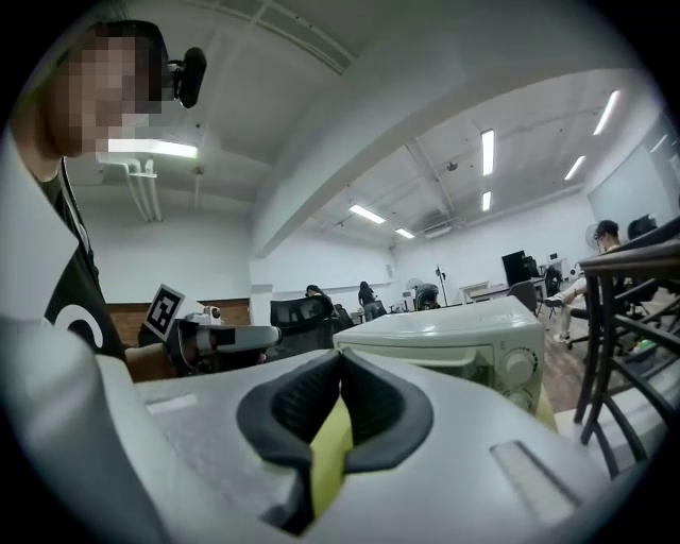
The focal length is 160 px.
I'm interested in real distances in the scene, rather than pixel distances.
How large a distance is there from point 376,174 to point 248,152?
2.32 metres

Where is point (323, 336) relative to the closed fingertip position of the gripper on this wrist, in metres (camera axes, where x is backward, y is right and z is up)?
(-0.728, -0.092, -0.309)

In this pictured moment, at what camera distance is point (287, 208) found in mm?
1846

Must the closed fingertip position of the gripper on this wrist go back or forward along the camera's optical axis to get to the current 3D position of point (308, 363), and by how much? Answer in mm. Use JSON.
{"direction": "back", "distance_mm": 21}

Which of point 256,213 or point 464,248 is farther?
point 464,248

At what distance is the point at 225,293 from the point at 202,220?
1.40m

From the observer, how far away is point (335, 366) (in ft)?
0.33

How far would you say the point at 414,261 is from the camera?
5749 mm

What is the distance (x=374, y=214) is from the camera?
345.1 cm

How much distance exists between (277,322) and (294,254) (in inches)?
113.40

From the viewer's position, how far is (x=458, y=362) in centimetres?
16.0

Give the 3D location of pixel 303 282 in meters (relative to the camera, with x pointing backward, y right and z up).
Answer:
(-3.407, -0.831, -0.260)

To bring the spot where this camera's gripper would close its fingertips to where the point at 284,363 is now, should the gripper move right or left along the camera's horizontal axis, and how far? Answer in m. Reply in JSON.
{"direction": "left", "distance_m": 0.026}

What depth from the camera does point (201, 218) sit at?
7.392ft

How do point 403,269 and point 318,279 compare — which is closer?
point 318,279

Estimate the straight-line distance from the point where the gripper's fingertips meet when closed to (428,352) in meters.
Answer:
0.21

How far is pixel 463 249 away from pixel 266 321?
6.09m

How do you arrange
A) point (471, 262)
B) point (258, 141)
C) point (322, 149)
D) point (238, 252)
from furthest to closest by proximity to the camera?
point (471, 262), point (238, 252), point (258, 141), point (322, 149)

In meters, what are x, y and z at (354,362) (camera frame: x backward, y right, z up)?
(-0.092, 0.008, -0.058)

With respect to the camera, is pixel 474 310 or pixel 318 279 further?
pixel 318 279

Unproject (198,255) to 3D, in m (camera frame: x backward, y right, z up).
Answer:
(-2.153, -2.408, 0.245)

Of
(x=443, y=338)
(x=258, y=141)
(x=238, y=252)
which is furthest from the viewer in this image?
(x=238, y=252)

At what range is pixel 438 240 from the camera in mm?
5257

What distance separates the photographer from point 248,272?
8.907 ft

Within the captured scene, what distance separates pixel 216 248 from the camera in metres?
2.38

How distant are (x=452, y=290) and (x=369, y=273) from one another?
9.717ft

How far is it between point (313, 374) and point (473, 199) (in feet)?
20.85
